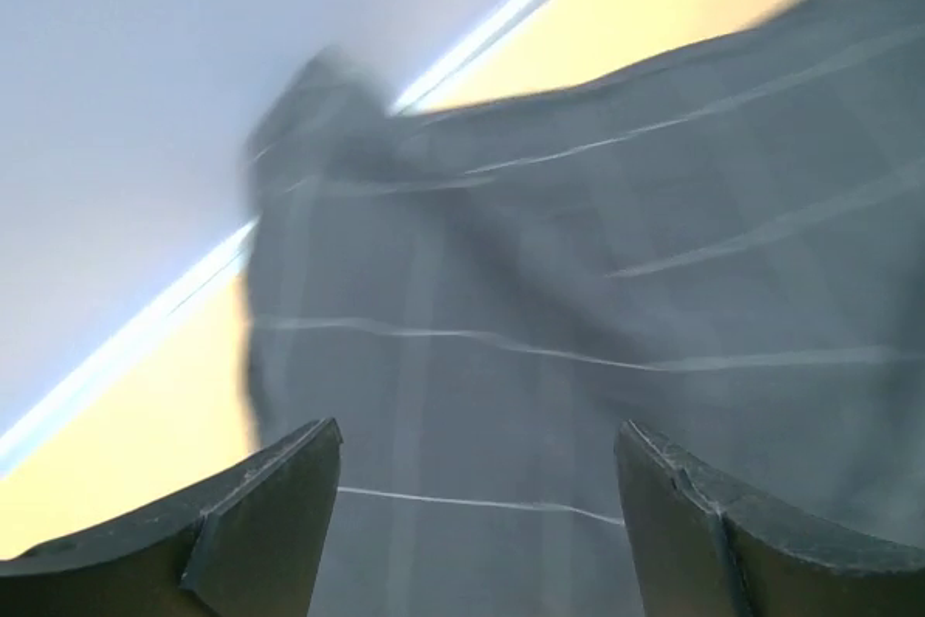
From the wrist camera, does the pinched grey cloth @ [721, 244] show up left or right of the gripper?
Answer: right
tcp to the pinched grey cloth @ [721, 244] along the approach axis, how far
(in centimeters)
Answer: 21.6
